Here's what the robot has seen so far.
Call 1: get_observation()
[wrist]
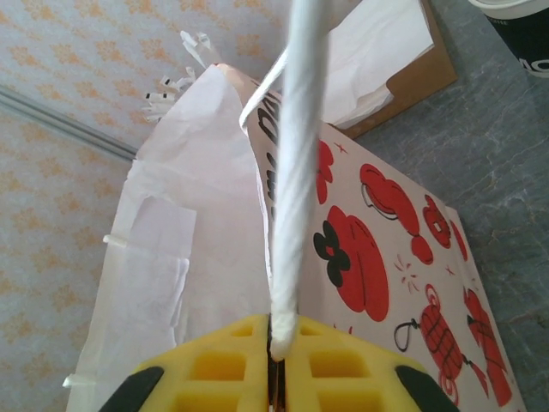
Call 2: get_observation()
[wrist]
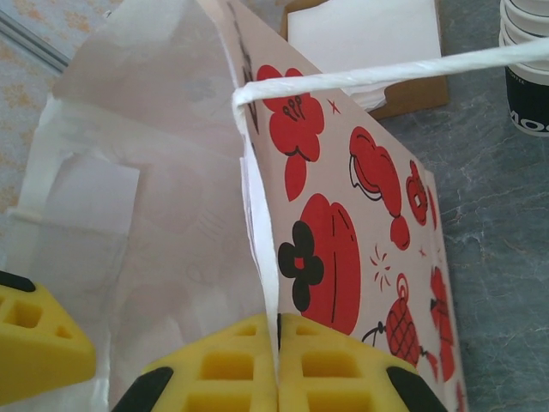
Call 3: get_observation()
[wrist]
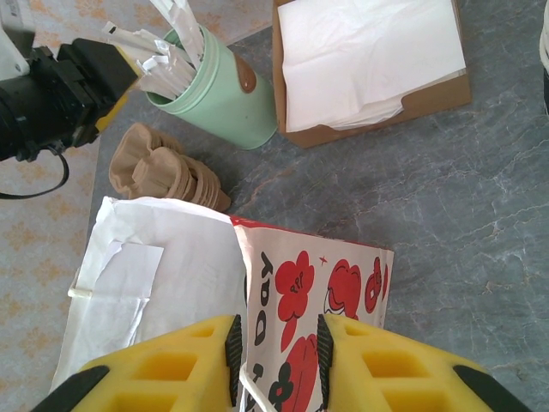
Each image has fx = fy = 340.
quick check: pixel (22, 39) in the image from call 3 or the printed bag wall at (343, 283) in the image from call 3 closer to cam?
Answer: Pixel (22, 39) in the image from call 3 and the printed bag wall at (343, 283) in the image from call 3 differ in depth, and the closer of them is the printed bag wall at (343, 283) in the image from call 3.
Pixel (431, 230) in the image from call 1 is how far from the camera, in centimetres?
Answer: Pixel (431, 230) in the image from call 1 is at a depth of 23.5 cm.
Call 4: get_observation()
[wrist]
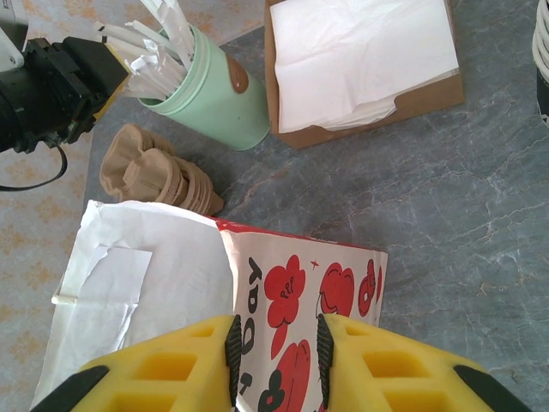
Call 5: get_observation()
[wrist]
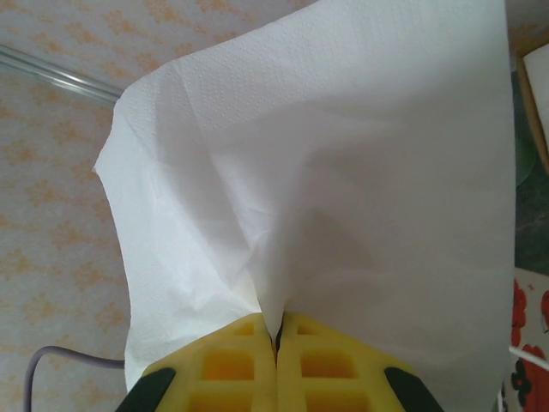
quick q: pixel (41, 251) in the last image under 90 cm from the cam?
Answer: Yes.
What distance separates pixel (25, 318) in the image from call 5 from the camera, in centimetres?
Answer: From the lens, pixel (25, 318) in the image from call 5 is about 57.8 cm away.
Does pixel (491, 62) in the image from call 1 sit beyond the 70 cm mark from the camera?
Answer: No.
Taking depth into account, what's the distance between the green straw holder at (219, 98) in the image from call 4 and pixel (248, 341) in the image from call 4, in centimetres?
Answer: The segment joining the green straw holder at (219, 98) in the image from call 4 and pixel (248, 341) in the image from call 4 has a length of 31.3 cm.
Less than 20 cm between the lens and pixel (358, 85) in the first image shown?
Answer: No.
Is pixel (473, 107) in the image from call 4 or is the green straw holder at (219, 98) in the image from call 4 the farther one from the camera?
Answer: As for pixel (473, 107) in the image from call 4 and the green straw holder at (219, 98) in the image from call 4, the farther away is the green straw holder at (219, 98) in the image from call 4.
